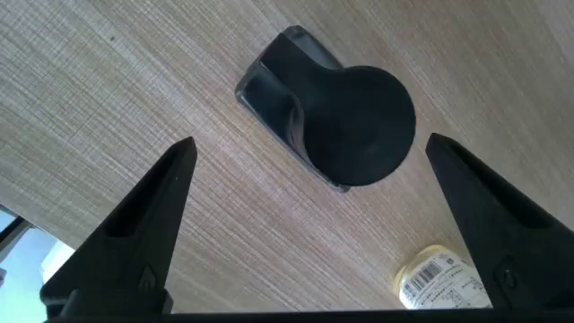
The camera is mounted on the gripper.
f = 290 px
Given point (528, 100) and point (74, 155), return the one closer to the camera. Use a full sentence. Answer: When point (528, 100) and point (74, 155) are compared by distance to the camera, the closer is point (74, 155).
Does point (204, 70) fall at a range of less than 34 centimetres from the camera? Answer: Yes
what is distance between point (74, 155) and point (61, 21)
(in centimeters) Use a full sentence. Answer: The distance separating point (74, 155) and point (61, 21) is roughly 8.1 centimetres.
